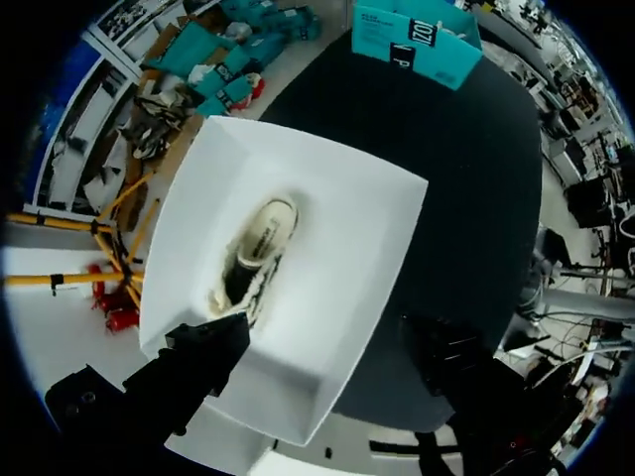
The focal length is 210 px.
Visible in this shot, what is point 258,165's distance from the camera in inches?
13.84

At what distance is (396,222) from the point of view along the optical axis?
0.952ft

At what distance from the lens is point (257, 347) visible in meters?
0.337

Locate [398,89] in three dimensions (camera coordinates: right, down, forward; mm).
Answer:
(165, -341, 349)

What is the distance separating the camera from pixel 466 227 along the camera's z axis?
0.326 meters

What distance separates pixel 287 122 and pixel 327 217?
0.213 meters

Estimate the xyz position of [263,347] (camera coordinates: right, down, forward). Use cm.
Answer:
(-10.9, 18.7, 33.7)

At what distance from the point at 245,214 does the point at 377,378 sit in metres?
0.384

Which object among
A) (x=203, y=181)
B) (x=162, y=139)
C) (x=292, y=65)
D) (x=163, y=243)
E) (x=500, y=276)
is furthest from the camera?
(x=292, y=65)

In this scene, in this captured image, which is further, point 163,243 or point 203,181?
point 203,181

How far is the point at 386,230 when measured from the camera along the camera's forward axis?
1.095 ft

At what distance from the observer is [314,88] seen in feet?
1.189

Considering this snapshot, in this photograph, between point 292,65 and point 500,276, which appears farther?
point 292,65

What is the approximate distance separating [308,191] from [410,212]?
178 millimetres

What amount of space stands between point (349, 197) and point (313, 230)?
8.1cm

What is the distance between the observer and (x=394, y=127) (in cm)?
34.6

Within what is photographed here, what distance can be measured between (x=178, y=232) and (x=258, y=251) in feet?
0.434

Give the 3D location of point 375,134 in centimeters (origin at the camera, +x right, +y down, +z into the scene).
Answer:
(9.8, -20.6, 34.8)

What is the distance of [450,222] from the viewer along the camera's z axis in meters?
0.329

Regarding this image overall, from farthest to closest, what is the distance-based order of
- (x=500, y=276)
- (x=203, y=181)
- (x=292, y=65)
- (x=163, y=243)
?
1. (x=292, y=65)
2. (x=500, y=276)
3. (x=203, y=181)
4. (x=163, y=243)

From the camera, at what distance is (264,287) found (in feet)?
0.883

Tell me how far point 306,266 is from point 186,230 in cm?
20.4
